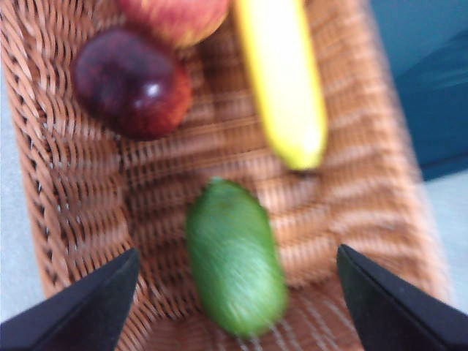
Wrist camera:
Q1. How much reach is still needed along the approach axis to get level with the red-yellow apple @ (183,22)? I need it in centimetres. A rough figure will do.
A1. 10 centimetres

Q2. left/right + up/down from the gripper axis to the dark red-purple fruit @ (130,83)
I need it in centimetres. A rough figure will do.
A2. 6 centimetres to the left, 6 centimetres up

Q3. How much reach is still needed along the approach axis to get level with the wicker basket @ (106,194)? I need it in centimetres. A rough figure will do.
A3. 8 centimetres

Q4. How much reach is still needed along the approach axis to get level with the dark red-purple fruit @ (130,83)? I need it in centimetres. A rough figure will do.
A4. 8 centimetres

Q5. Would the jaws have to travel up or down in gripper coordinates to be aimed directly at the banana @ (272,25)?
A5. Up

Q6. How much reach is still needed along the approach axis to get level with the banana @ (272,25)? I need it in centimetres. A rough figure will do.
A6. 12 centimetres

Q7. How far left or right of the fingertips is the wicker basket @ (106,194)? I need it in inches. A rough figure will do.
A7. 3 inches to the left

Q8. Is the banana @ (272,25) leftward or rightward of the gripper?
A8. Right

